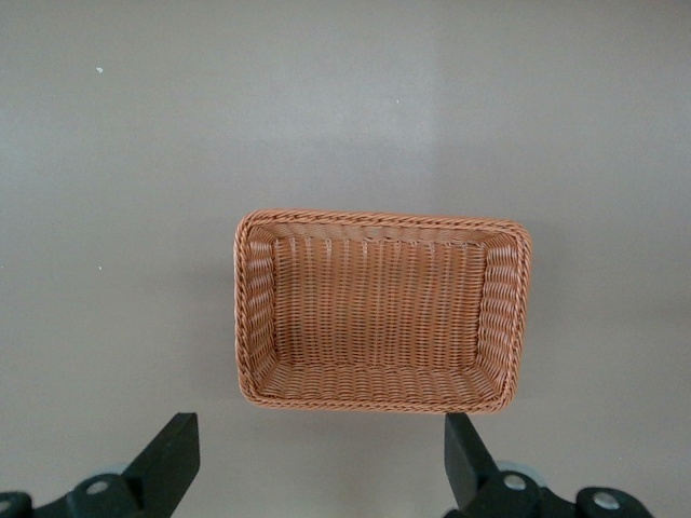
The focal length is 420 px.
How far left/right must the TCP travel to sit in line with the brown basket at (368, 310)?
From here, 3.5 cm to the right.
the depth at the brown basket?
It's 54.4 cm away.
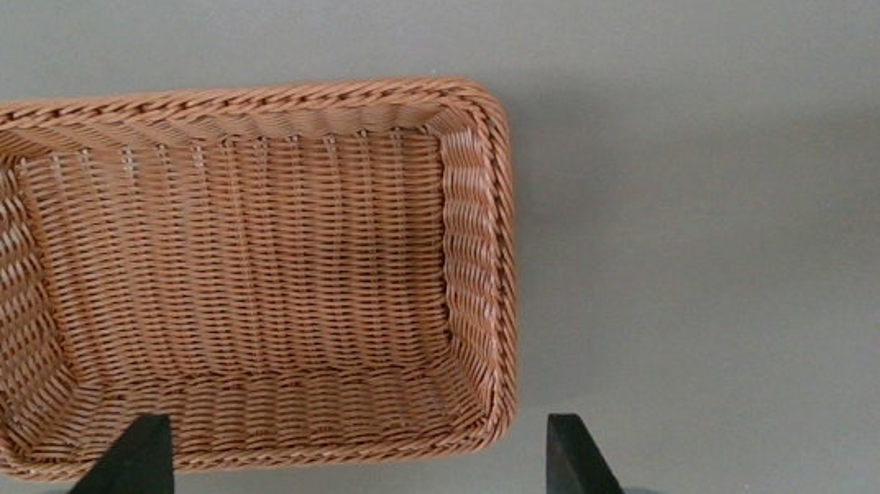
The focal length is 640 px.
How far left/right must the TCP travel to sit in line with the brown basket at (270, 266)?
From here, 7.8 cm to the left.
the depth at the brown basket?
It's 42.8 cm away.
